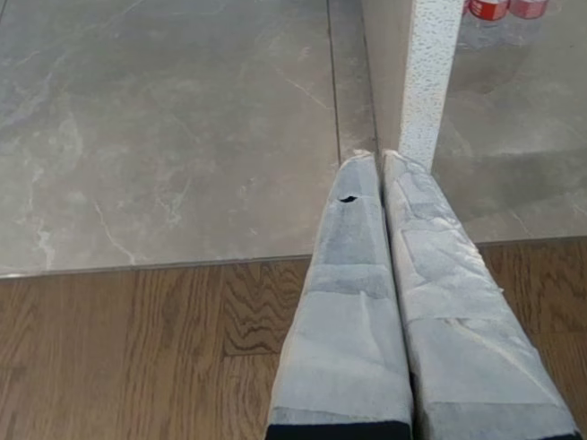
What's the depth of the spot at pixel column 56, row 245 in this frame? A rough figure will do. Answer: 34 in.
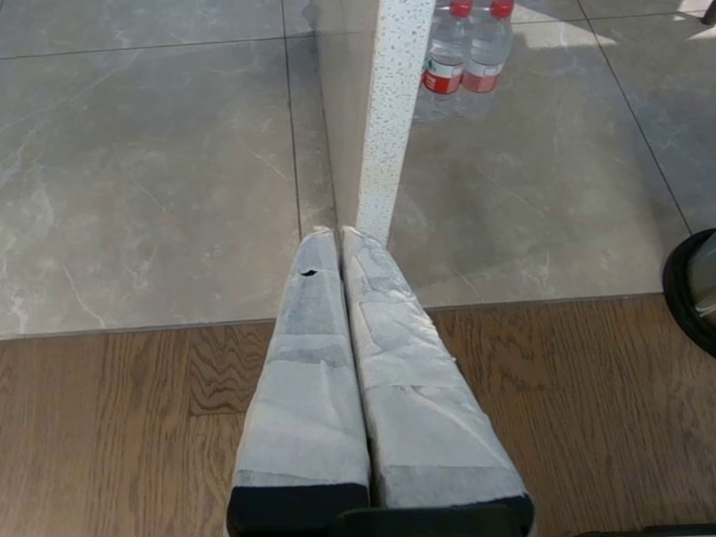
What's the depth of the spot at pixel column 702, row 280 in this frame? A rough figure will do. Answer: 32 in.
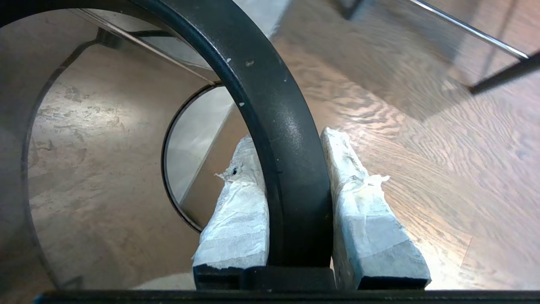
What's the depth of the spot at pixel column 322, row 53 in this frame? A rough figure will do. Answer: 30 in.
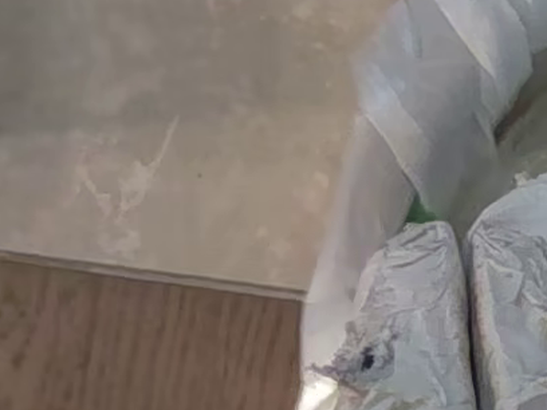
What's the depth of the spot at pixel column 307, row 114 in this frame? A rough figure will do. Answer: 19 in.
